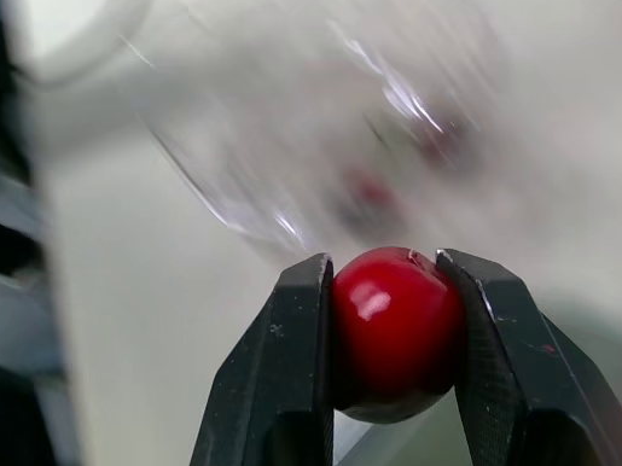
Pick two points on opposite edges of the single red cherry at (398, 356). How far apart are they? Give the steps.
True span ~ 3.0 cm
Endpoints: (397, 247), (399, 420)
Span in pixels = sqrt((399 - 397)**2 + (420 - 247)**2) = 173 px
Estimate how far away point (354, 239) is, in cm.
25.4
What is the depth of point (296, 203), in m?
0.270
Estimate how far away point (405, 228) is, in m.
0.250
